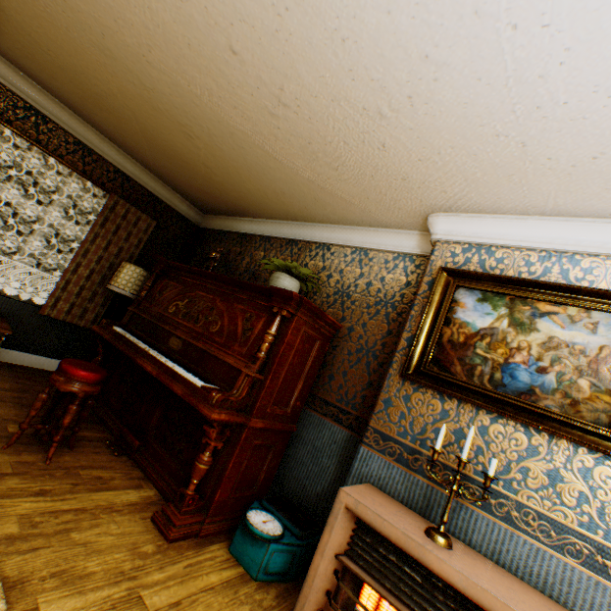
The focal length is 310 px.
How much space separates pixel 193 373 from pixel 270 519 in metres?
1.36

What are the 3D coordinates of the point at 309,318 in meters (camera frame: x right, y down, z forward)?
(0.04, 0.12, 2.91)

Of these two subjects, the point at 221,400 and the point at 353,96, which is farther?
the point at 221,400

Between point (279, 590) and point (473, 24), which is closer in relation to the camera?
point (473, 24)

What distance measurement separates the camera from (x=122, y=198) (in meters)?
4.59

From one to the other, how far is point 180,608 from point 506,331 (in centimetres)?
267

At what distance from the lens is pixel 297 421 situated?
3.26 meters

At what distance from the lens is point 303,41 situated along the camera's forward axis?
1.83 metres

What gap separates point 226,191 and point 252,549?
3949mm

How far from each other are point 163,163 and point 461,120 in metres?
3.83

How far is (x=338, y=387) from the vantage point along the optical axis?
3157 mm

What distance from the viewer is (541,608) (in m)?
1.51

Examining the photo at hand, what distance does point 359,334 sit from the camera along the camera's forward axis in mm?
3258

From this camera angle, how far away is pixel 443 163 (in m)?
2.24

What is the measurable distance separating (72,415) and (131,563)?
126 cm

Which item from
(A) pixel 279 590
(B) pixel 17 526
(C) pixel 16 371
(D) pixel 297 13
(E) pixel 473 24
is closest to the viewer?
(E) pixel 473 24

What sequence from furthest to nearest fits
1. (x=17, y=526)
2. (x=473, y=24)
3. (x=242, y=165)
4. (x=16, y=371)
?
1. (x=16, y=371)
2. (x=242, y=165)
3. (x=17, y=526)
4. (x=473, y=24)

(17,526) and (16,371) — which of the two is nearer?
(17,526)

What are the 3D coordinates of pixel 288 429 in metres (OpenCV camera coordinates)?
(-0.16, 1.17, 2.99)

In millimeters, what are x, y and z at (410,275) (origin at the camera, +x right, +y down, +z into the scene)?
(1079, -314, 3211)

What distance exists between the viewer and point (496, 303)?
236cm

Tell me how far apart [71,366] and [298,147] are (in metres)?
2.66

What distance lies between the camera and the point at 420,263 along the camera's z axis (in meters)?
3.20
